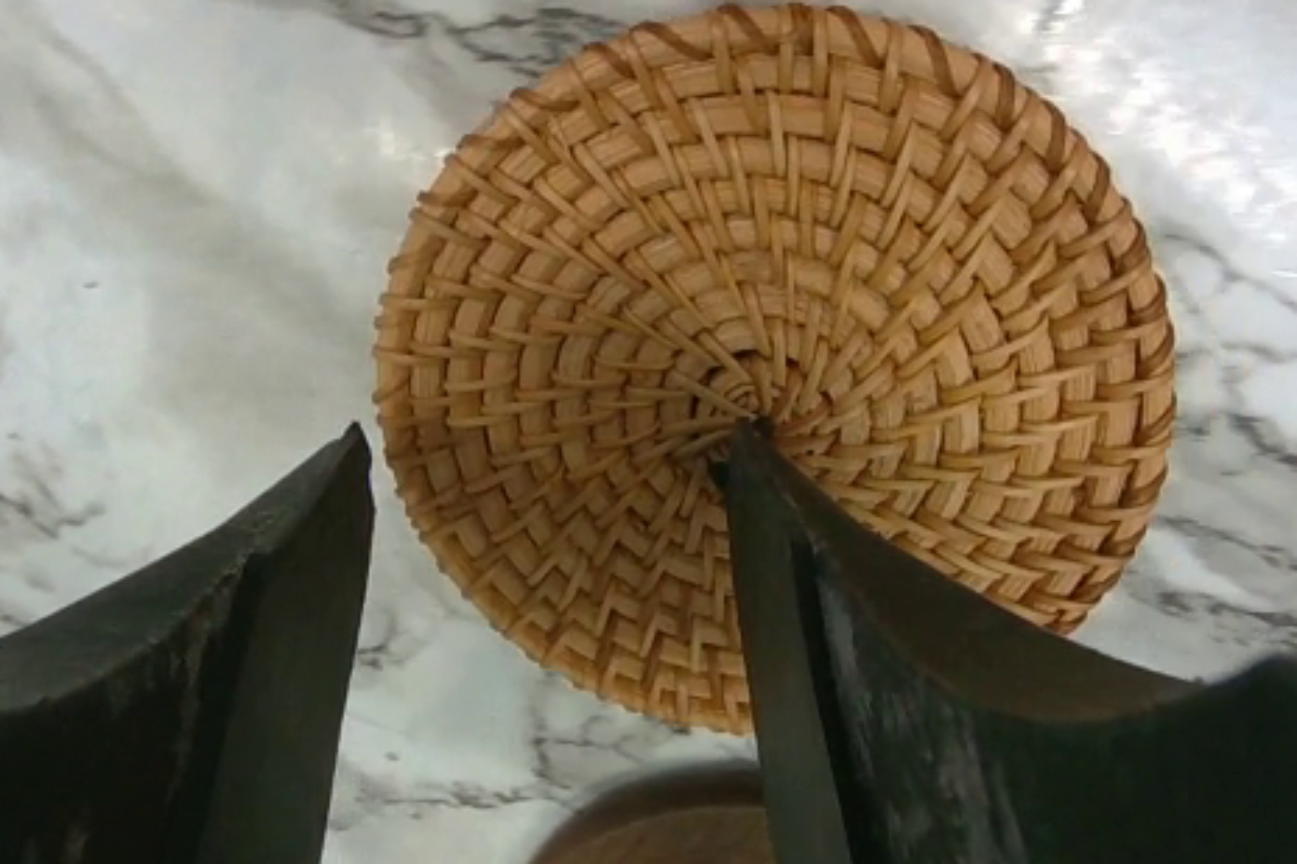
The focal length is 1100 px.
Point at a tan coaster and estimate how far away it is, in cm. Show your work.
Position in the image: (817, 222)
Edges: (394, 470), (1144, 237)
Apparent size = √((1144 - 394)² + (470 - 237)²) = 785 px
Actual size ≈ 10.1 cm
Distance from the camera = focal length × actual size / apparent size = 1100 × 10.1 / 785 = 14.2 cm
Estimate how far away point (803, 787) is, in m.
0.096
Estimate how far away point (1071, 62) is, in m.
0.132
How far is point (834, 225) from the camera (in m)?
0.135
